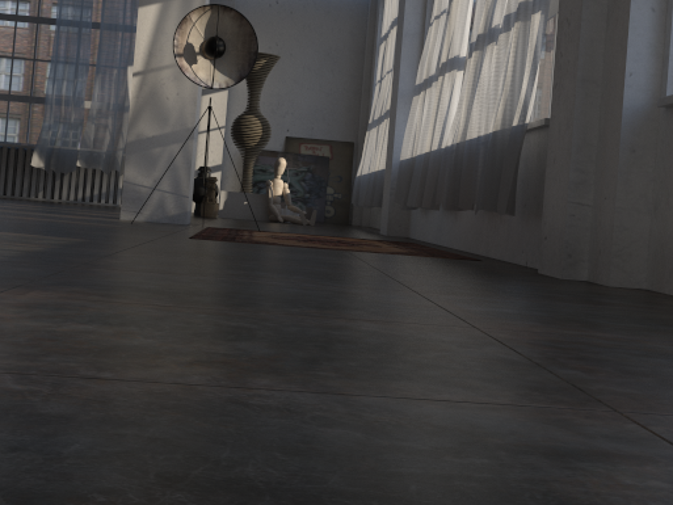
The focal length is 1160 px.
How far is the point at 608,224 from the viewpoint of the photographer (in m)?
5.32

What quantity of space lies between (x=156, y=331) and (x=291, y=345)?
26 cm

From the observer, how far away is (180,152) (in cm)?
1044

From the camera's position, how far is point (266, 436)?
129 centimetres

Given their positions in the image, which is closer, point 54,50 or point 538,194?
point 538,194

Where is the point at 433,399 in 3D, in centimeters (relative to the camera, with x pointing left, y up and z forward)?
(-14, -20, 163)

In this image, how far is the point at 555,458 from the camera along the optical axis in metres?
1.28

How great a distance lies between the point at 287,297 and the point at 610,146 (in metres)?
2.64

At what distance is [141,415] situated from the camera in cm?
136

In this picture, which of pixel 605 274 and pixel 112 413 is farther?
pixel 605 274

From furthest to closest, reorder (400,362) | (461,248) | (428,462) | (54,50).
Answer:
1. (54,50)
2. (461,248)
3. (400,362)
4. (428,462)

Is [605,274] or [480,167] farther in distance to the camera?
[480,167]

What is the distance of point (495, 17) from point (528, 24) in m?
1.18

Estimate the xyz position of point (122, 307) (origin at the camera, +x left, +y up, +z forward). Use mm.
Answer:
(467, -119, 2580)

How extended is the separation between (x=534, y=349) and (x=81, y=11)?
17597 millimetres

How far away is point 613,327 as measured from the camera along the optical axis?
120 inches

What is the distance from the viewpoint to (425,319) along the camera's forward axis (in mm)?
2860

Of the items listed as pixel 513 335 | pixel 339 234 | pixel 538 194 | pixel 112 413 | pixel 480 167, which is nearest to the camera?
pixel 112 413

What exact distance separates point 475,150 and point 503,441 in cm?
670

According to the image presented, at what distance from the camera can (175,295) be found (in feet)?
9.79

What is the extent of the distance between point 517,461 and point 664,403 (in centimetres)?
59

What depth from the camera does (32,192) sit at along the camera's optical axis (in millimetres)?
18810

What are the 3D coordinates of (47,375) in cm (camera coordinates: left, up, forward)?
(39, -16, 159)
